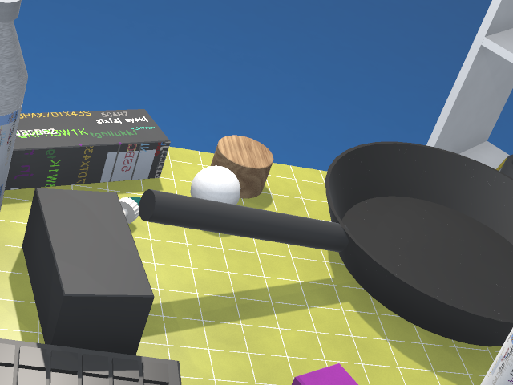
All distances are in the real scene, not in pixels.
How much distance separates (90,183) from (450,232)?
31.9 centimetres

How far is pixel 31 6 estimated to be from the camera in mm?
2931

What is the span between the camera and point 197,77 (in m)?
2.88

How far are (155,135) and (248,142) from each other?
0.09 meters

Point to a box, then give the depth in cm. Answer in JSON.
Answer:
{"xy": [86, 271], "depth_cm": 66.1}

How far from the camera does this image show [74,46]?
9.232ft

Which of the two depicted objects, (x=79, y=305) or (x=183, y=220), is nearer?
(x=79, y=305)

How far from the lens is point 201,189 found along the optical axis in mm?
824

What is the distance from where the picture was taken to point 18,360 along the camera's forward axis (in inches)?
24.96

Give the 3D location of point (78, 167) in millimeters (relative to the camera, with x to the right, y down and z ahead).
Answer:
(-137, -19, 816)

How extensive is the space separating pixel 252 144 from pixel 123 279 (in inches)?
10.29

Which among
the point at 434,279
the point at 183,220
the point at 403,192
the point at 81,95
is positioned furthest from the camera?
the point at 81,95

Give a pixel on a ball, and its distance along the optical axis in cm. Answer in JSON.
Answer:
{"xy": [216, 185], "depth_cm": 82.2}

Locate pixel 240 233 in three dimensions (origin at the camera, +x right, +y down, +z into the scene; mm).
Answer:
(-11, 29, 754)

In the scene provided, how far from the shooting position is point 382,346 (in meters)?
0.78

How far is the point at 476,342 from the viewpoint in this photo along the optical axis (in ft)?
2.64

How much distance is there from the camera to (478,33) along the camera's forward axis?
6.462 ft

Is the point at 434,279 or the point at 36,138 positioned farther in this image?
the point at 434,279

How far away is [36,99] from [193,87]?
1.530ft
